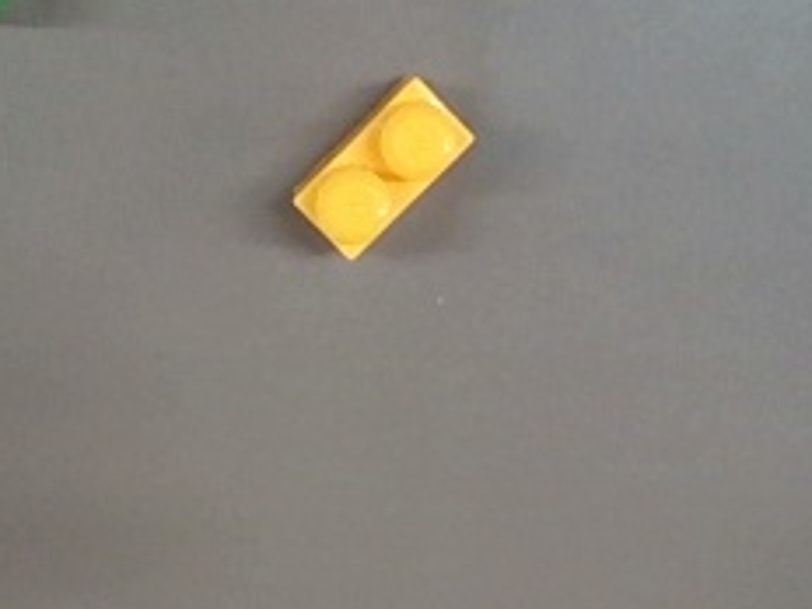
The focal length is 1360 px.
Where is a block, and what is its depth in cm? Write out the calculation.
Position in the image: (411, 134)
Edges: (320, 228), (442, 107)
Apparent size = sqrt((442 - 320)^2 + (228 - 107)^2) = 172 px
Actual size ≈ 6.1 cm
Depth = focal length * actual size / apparent size = 1360 * 6.1 / 172 = 48.2 cm
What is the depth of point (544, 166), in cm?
52.2
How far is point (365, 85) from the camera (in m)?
0.513
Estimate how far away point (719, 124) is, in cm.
51.7
